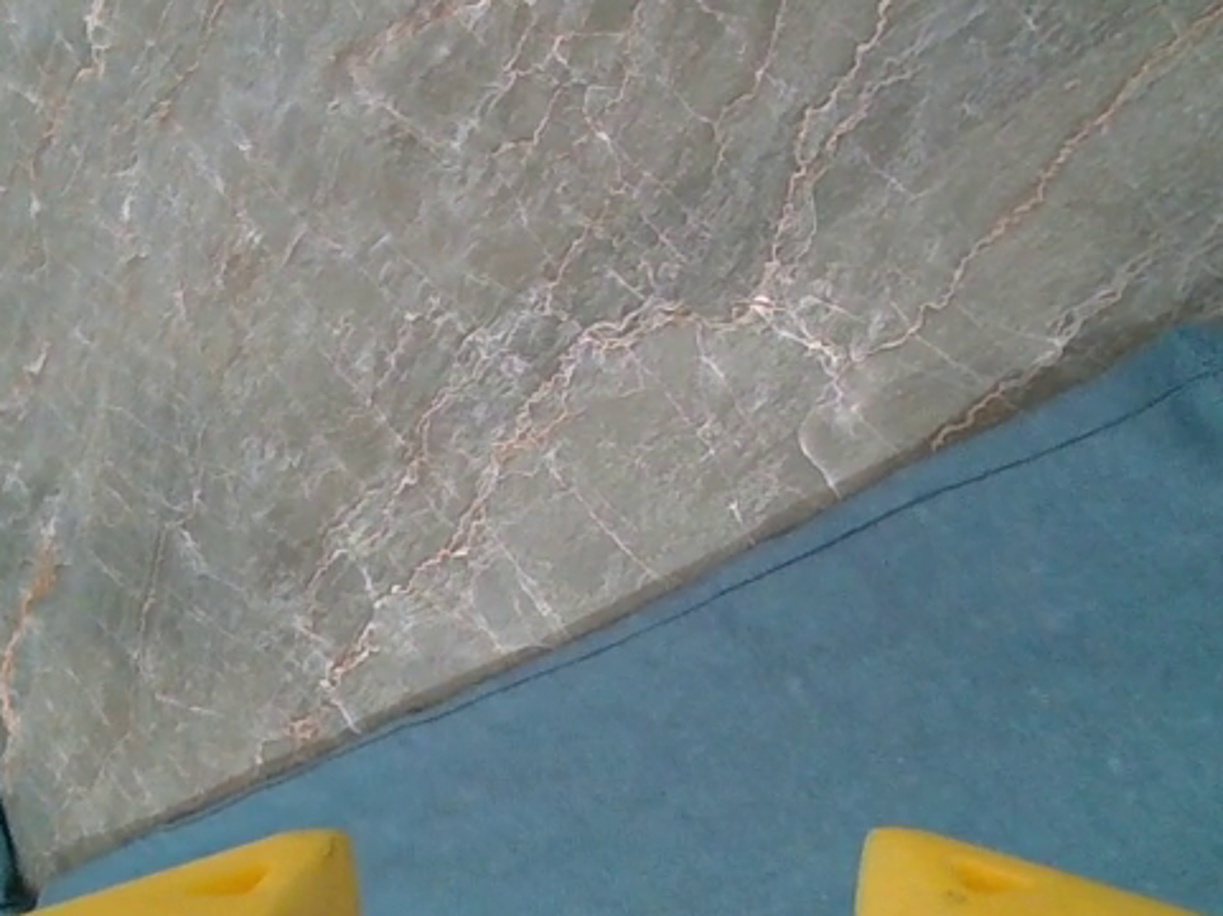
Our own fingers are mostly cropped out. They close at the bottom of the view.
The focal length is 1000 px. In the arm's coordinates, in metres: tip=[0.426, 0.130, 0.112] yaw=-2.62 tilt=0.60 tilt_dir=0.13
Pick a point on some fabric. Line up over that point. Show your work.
Fabric: at (1097, 647)
Going straight down, the gripper lands at: (891, 602)
Gap right in the image ≈ 0.032 m
Gap up in the image ≈ -0.002 m
Image right, in the arm's axes = (cos(yaw), sin(yaw)) = (cos(-2.62), sin(-2.62)) = (-0.867, -0.498)
Image up, in the arm's axes = (-sin(yaw), cos(yaw)) = (0.498, -0.867)
Move = gap right · image right + gap up · image up = 0.032 · (-0.867, -0.498) + (-0.002) · (0.498, -0.867) = (-0.029, -0.014) m
New position = tip + move = (0.426, 0.130) + (-0.029, -0.014) = (0.397, 0.116) m
Distance to move = √((-0.029)² + (-0.014)²) = 0.032 m
Lined up already (within 0.02 m)? 0.032 ≥ 0.02, so no
